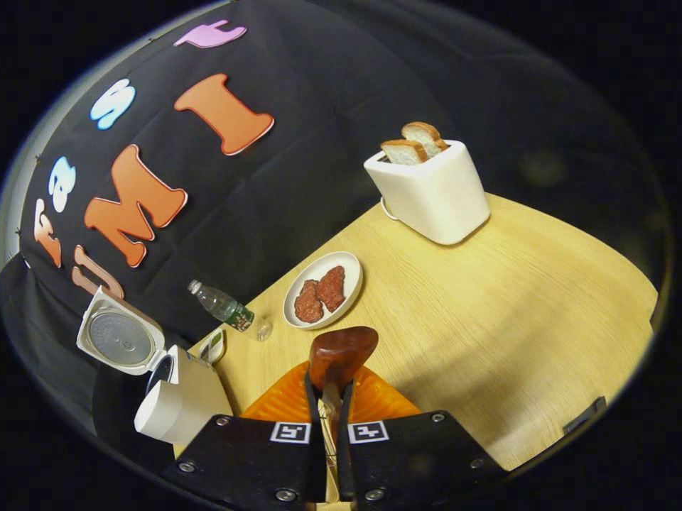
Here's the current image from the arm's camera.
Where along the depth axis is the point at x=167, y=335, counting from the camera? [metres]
0.646

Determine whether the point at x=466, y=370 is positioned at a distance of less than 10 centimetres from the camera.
No

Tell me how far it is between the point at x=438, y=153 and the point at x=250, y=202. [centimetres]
46.6

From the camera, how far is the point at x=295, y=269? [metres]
0.643

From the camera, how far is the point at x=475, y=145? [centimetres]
51.3

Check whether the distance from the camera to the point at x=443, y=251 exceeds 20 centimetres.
Yes

